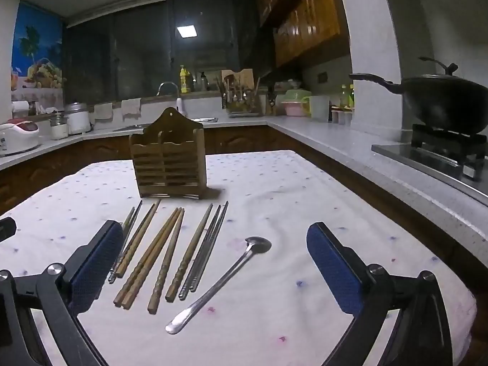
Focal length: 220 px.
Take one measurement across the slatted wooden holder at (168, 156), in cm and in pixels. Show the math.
Real size ≈ 19.0 cm
Edge pixels: (165, 109), (170, 196)
Size in the image = sqrt((170 - 165)^2 + (196 - 109)^2) = 87 px
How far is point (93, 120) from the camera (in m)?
2.023
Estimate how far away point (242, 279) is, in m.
0.222
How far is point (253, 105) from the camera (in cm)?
180.2
